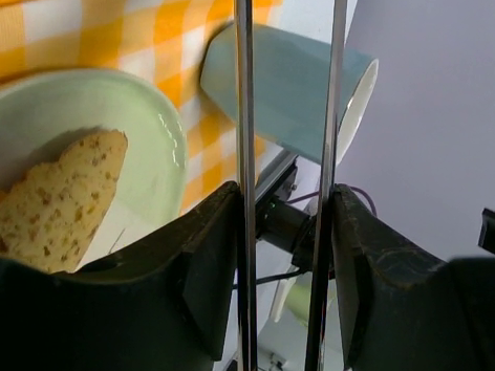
<question>How far are you from the blue mug near x=291, y=63? Measure from the fingertips. In centimeters, please. No need to be exact.</question>
<answer>13</answer>
<question>Based on this wrist cam shot, is the slice near x=43, y=224 left of where the TCP is now? (Y/N)</question>
<answer>Y.</answer>
<question>Range to the slice near x=43, y=224 in centimeters? No need to be exact.</question>
<answer>17</answer>
